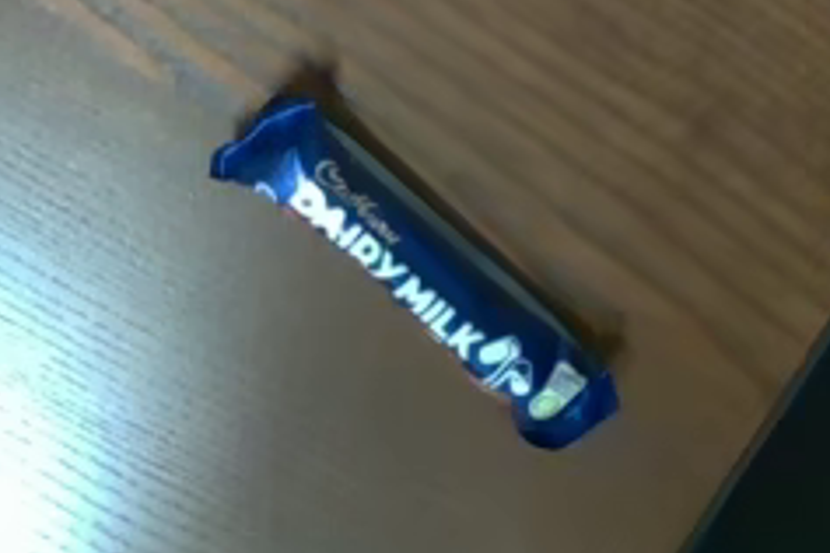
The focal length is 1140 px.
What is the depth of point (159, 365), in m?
0.366
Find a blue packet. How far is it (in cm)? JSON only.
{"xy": [299, 159], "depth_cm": 33.3}
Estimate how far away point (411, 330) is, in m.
0.370
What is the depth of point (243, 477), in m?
0.373
